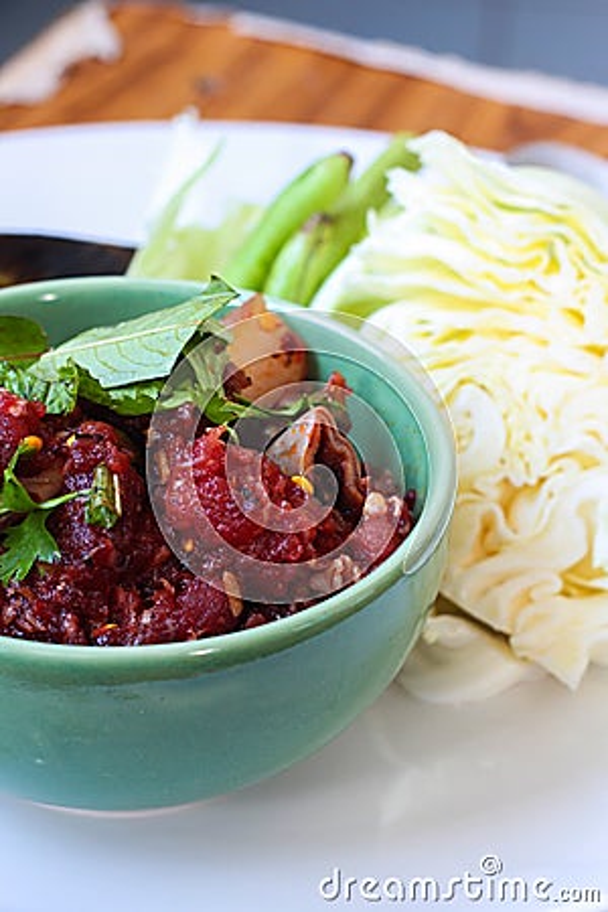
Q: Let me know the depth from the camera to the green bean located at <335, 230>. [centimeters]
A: ~62 cm
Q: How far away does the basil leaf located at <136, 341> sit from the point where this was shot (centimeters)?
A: ~48 cm
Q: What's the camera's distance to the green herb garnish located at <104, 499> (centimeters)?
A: ~44 cm
